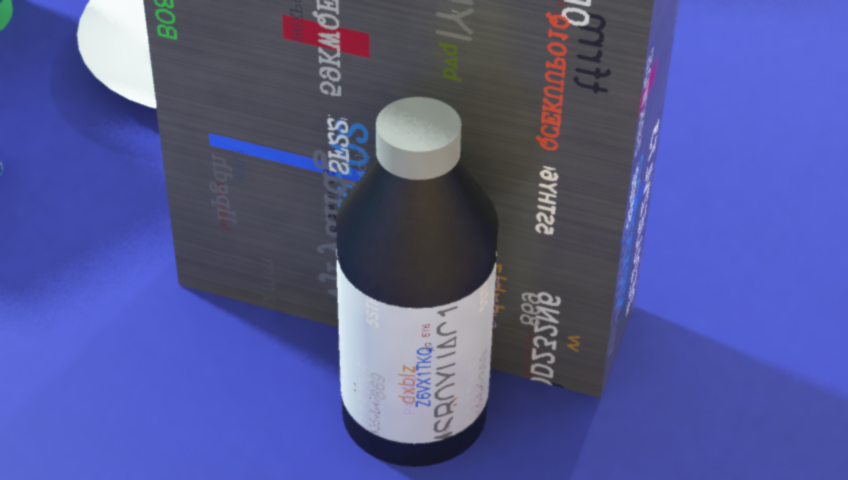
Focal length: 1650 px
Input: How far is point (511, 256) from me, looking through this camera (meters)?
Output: 0.656
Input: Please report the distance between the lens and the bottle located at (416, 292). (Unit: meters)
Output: 0.597
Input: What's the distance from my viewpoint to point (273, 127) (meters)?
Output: 0.653
